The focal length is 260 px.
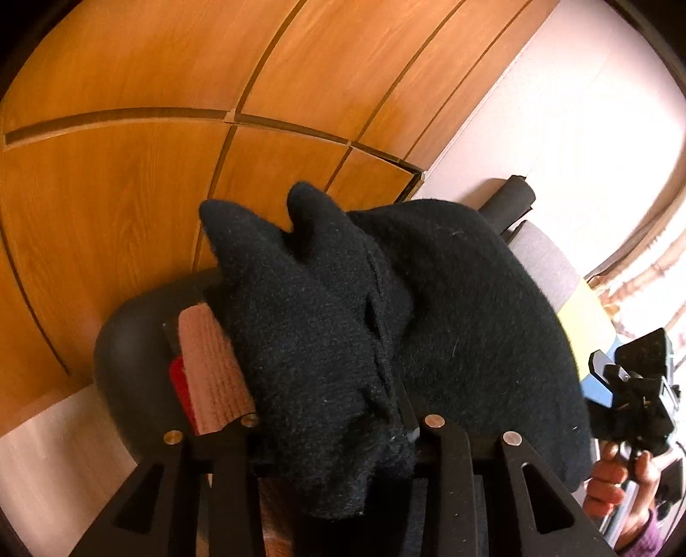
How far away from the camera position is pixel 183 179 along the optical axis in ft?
1.154

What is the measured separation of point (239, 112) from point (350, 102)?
10.47 inches

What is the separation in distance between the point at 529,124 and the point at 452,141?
1.379ft

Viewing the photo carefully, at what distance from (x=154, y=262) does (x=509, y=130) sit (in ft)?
4.670

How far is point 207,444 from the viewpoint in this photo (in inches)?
2.68

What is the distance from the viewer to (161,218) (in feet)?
1.225

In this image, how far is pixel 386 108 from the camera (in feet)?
1.805

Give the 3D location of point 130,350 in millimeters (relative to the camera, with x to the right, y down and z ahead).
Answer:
(-230, 55, 216)

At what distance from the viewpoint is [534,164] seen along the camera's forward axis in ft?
2.811

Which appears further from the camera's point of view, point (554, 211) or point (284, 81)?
point (554, 211)

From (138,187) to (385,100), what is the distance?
1.920 feet

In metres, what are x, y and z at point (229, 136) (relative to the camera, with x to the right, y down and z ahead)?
(-0.189, -0.273, 0.353)

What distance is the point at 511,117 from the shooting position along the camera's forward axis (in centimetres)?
82.3

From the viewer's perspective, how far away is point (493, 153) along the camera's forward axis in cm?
94.8

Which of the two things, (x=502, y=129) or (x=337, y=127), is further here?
(x=502, y=129)

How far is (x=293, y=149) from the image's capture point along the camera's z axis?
0.485m

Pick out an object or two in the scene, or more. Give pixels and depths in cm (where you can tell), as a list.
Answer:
- folded black garment [344,325]
- padded chair [544,257]: 83.2 cm

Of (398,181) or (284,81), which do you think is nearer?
(284,81)
